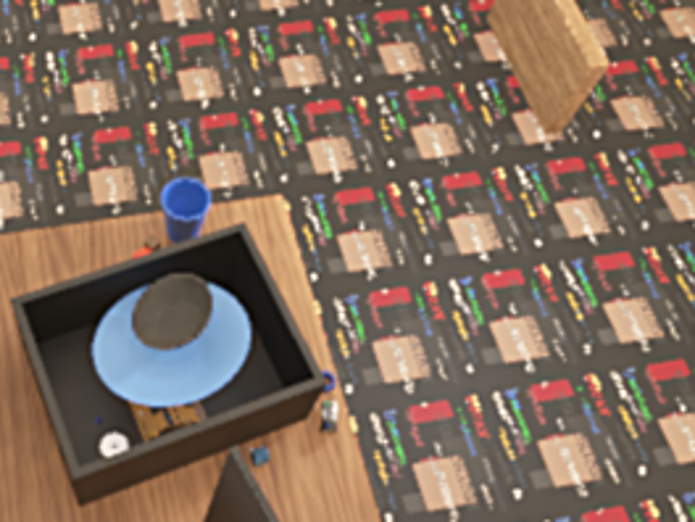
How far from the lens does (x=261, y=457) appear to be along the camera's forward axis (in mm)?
1387

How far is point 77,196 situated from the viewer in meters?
2.354

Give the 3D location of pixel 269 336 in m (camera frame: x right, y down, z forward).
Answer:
(-0.131, 0.125, 1.459)

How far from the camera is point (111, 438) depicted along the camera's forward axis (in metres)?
1.357

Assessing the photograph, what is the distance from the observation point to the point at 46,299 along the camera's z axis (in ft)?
4.254

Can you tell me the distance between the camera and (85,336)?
1.442 m

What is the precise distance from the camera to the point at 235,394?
57.33 inches

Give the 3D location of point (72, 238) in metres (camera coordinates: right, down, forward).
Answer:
(-0.498, -0.041, 1.528)

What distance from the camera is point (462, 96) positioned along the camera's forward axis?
2.820m

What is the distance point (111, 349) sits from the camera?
51.95 inches

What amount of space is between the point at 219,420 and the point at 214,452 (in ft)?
0.496

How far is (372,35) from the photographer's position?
9.422 ft

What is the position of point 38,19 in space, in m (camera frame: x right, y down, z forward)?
(-0.972, -0.769, 2.628)
